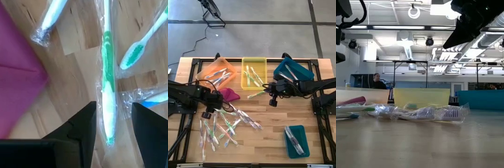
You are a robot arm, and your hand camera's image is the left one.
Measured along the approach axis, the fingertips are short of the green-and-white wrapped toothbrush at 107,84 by 51mm.
